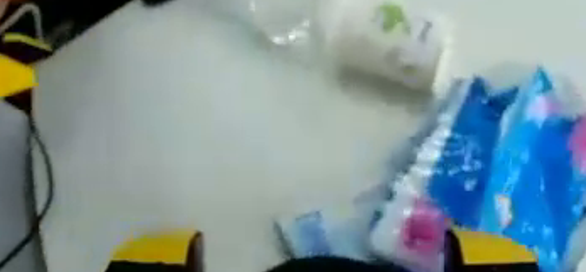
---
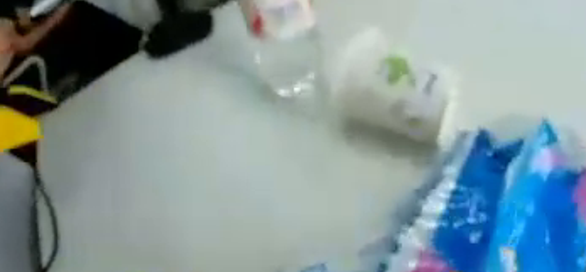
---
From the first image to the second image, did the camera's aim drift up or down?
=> up
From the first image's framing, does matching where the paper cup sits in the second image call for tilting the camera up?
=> yes
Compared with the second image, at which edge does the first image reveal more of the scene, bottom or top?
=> bottom
